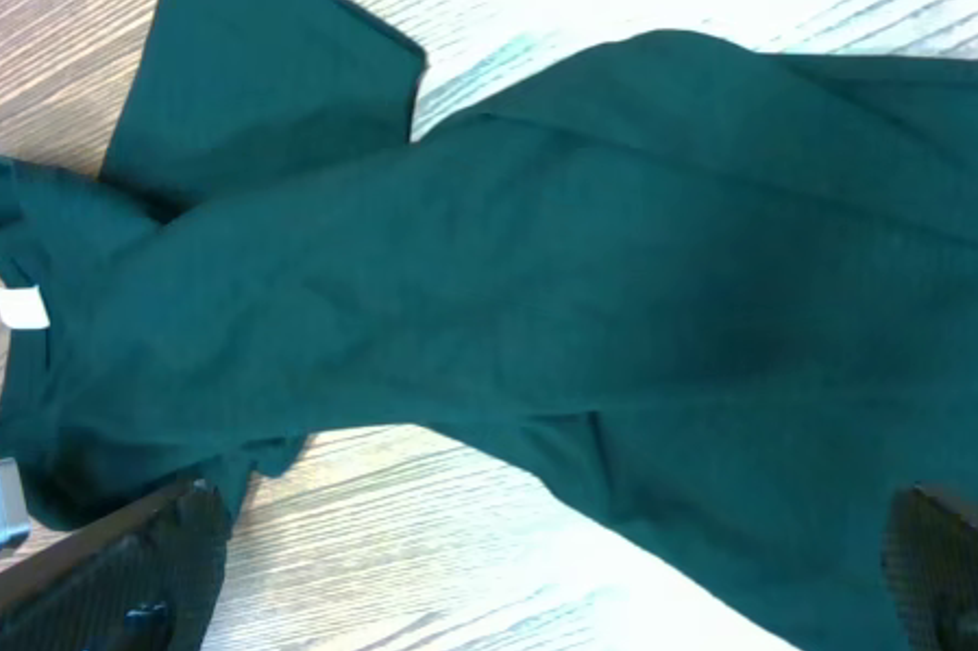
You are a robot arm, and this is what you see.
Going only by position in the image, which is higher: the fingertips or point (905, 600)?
the fingertips

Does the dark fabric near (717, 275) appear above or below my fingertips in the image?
above

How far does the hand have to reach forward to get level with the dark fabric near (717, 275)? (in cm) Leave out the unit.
24.2

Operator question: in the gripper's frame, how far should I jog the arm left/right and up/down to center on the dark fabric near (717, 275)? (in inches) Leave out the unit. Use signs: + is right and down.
(3.1, 3.2)

